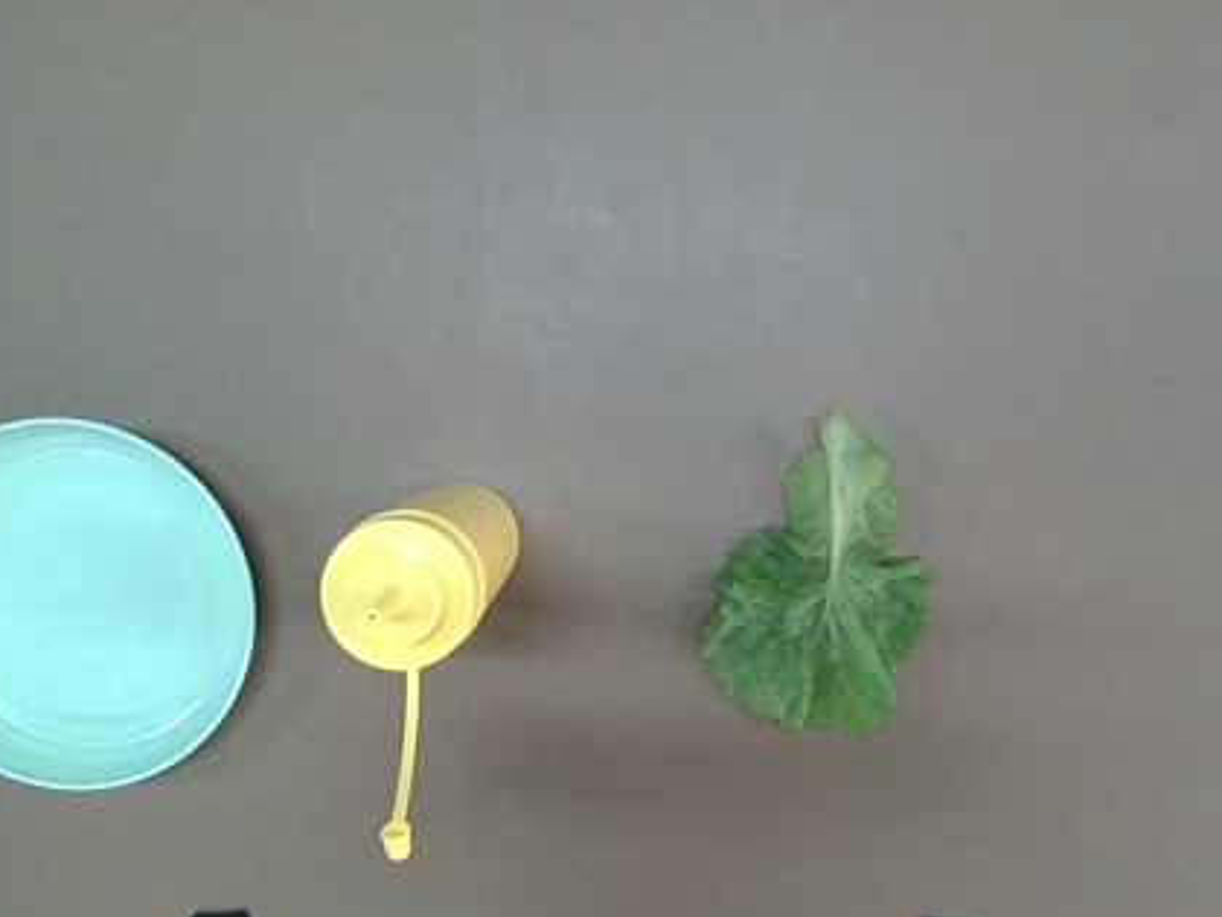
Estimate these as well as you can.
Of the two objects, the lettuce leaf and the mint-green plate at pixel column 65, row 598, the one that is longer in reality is the mint-green plate.
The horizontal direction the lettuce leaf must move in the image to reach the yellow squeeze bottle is left.
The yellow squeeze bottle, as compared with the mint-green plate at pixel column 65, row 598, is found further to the right in the image.
